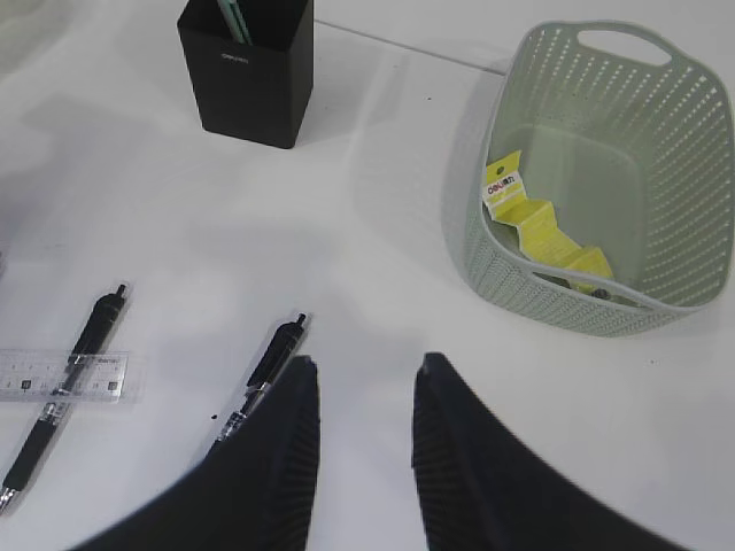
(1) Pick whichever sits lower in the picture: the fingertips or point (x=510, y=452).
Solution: point (x=510, y=452)
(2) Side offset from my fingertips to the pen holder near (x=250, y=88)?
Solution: left: 7.3 centimeters
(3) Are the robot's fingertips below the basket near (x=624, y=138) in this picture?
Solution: yes
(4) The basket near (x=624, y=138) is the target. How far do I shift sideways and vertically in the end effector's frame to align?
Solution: right: 21.9 centimeters, down: 3.3 centimeters
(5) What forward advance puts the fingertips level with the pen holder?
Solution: 30.8 centimeters
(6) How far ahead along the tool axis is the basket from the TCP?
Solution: 35.5 centimeters
